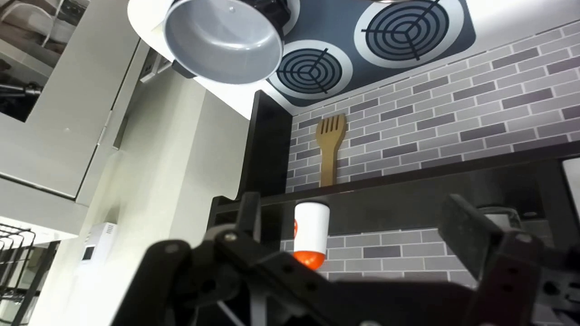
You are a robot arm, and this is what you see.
- I need to know: is the spot at pixel [193, 66] nearer the camera than the spot at pixel [124, 210] is?
= Yes
- Depth ordering question: the spot at pixel [556, 273] in front of the spot at pixel [414, 293] relative to the camera?
= No
- How far does the spot at pixel [413, 107] sit from the spot at pixel [24, 31] in mm? Digits only.
= 772
- What is the direct line distance between the spot at pixel [193, 66] and the spot at pixel [272, 198] in mm? Digits only.
= 193
- Camera distance of the spot at pixel [272, 198] in mm? Digits only.
= 336
- depth of the spot at pixel [24, 31]
(in mm) Digits only.
= 682
- Is the separation between the spot at pixel [413, 107] and the camera under 600 mm?
= Yes
